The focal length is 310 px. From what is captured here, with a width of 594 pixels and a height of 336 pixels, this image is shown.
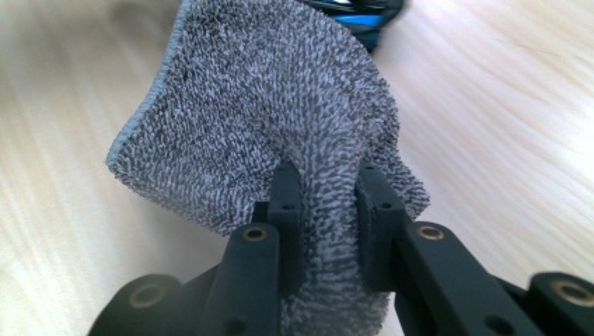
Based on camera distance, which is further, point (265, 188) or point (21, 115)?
point (21, 115)

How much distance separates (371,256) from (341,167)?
27 millimetres

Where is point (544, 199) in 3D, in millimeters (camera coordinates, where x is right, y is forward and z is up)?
(134, 162, -17)

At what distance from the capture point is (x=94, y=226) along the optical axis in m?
0.16

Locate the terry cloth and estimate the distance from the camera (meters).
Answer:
(280, 105), 0.101 meters

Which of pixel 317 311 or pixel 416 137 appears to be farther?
pixel 416 137

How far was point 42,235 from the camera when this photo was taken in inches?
6.34

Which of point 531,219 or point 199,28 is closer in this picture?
point 199,28

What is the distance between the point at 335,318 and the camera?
0.08 m

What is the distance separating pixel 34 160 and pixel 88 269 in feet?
0.26

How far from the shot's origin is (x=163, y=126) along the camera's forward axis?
101mm

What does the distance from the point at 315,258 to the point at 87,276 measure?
0.440 feet

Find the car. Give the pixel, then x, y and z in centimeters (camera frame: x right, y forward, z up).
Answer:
(357, 17), at (3.7, 18.1, 9.1)

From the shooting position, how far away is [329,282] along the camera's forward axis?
0.08 m

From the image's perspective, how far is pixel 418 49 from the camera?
0.21 metres

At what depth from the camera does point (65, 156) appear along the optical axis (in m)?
0.18

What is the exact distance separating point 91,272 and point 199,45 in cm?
12.8

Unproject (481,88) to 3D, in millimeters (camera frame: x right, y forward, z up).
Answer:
(118, 192, 51)

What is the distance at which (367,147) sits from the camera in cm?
10.4
